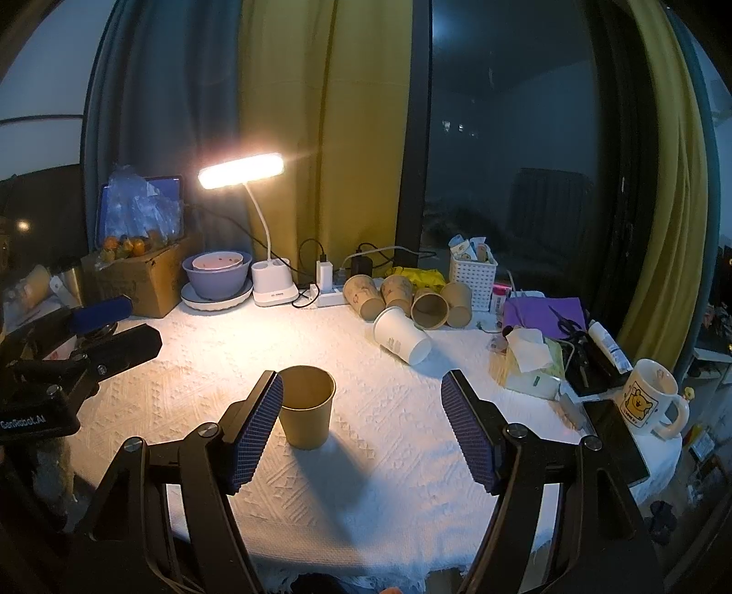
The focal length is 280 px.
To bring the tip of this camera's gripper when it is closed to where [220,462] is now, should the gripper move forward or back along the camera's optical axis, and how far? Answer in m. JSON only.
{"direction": "back", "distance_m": 0.066}

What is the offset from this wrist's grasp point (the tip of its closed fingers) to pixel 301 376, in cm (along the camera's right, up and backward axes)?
(-6.7, -4.9, -17.2)

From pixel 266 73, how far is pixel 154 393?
24.27 inches

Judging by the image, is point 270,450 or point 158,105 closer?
point 270,450

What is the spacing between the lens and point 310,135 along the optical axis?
522mm

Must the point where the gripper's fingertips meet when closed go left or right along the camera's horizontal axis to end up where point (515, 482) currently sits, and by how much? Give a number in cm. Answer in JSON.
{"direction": "right", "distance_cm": 3.7}

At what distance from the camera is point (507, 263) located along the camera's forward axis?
30.81 inches

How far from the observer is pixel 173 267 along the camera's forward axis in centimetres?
52.1

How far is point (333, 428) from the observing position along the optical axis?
0.313 m

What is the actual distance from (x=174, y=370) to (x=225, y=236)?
1.240 ft

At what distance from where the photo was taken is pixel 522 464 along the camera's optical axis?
0.056 m

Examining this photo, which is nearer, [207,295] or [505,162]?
[207,295]

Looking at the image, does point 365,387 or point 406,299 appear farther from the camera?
point 406,299

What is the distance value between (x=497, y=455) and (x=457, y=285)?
535 millimetres

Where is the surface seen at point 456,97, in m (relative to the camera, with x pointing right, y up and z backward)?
(0.243, 0.515, -0.556)

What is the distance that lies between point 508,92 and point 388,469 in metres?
0.913

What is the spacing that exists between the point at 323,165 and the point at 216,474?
0.598 metres

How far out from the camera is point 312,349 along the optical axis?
1.524 ft

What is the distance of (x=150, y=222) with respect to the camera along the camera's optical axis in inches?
19.36

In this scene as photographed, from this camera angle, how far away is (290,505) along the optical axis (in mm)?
214

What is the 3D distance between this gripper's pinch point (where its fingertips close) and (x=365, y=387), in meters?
0.272

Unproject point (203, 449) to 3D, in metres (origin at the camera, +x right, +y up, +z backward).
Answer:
(-0.044, -0.042, -0.062)

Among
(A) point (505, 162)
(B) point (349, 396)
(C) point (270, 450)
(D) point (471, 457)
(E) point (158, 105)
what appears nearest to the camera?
(D) point (471, 457)

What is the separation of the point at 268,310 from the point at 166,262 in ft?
0.834

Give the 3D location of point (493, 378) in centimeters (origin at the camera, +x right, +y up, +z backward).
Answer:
(20.8, -12.5, -39.9)

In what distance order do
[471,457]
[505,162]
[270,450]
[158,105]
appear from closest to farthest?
[471,457] → [270,450] → [158,105] → [505,162]

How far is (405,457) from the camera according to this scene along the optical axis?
27.6 centimetres
